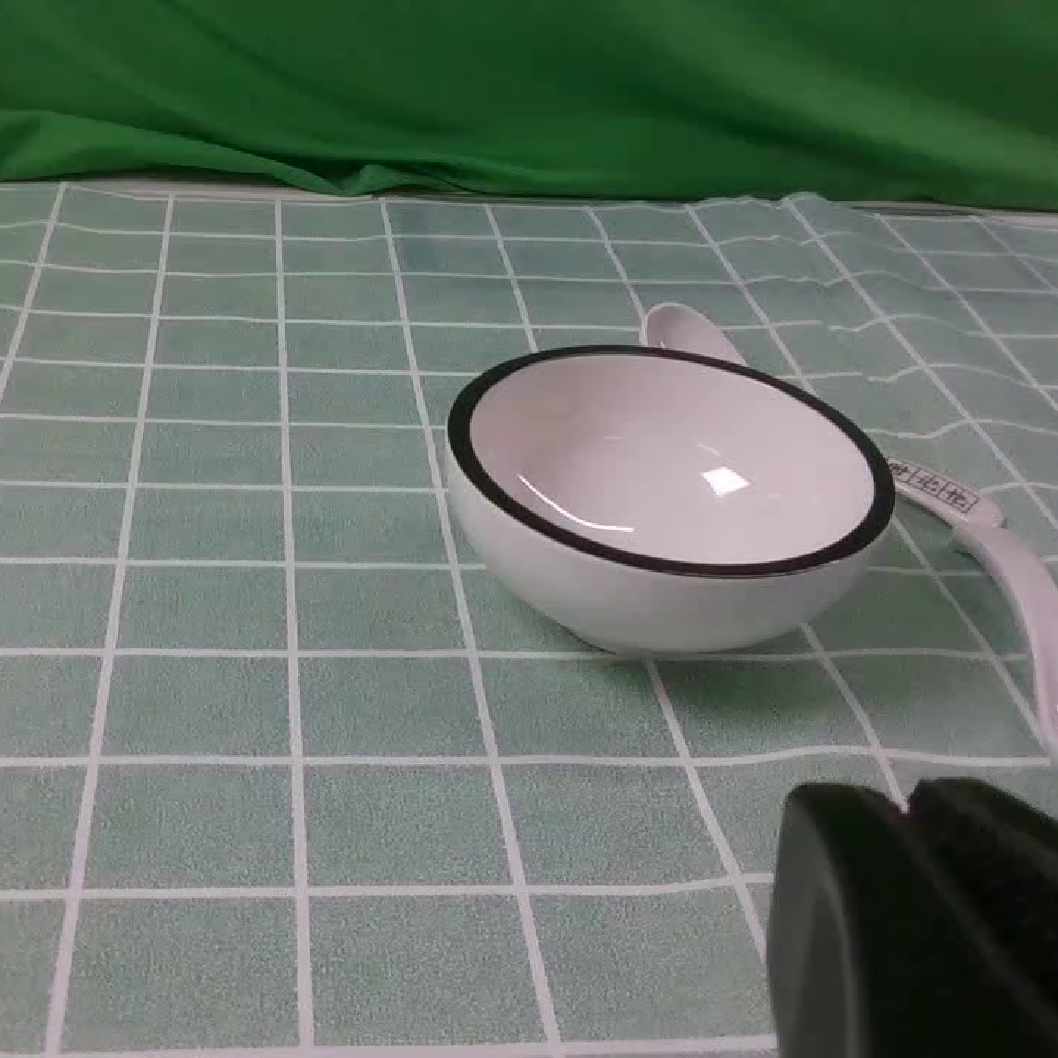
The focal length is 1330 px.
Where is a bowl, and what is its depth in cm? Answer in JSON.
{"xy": [666, 487], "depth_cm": 39.0}
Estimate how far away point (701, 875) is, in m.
0.30
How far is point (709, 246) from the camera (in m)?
0.60
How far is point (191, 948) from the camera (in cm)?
27.8
